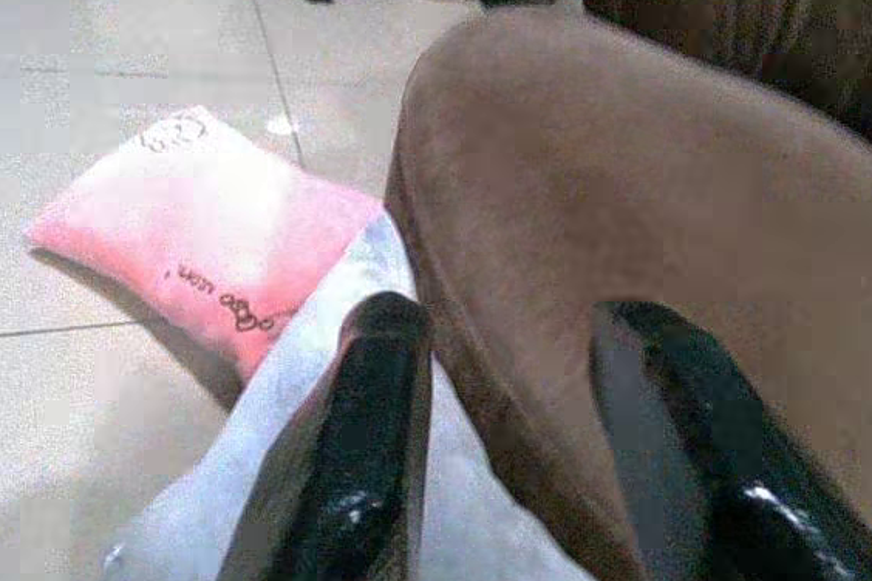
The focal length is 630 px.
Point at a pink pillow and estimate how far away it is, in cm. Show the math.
Pixel: (192, 215)
Edges: (150, 305), (251, 146)
Span in the image = √((251 − 150)² + (305 − 146)²) = 188 px
Real span ≈ 20.7 cm
Depth = focal length × real span ÷ span in the image = 630 × 20.7 ÷ 188 = 69.4 cm
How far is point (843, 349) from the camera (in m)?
0.327
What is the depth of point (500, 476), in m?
0.334
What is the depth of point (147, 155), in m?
0.684
